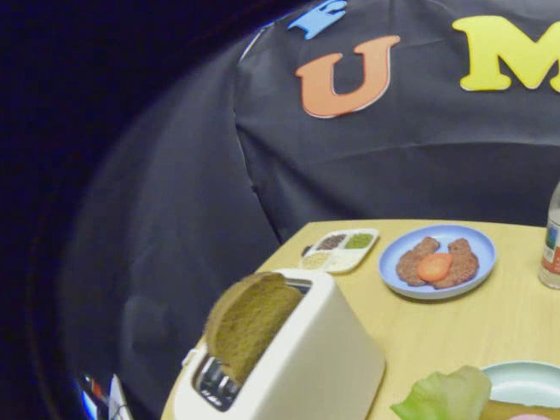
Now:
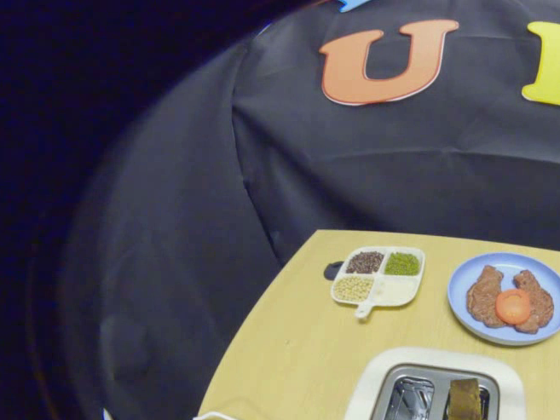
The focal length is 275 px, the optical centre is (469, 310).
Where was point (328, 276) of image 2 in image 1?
[302, 254]
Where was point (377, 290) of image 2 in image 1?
[332, 262]
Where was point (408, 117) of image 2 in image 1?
[372, 122]
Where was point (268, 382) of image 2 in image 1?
hidden
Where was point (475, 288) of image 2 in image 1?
[408, 254]
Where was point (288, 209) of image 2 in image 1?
[291, 208]
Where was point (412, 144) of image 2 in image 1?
[378, 144]
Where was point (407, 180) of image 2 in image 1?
[379, 174]
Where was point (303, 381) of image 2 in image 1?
hidden
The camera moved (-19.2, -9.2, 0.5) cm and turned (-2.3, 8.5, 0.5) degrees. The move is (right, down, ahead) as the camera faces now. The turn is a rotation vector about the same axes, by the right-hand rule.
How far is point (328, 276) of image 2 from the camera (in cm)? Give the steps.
Same point in image 1: (302, 254)
Lens distortion: too large to triangulate
Depth ~ 47.3 cm
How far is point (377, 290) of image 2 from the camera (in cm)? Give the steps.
Same point in image 1: (332, 262)
Lens distortion: too large to triangulate
Depth ~ 43.6 cm
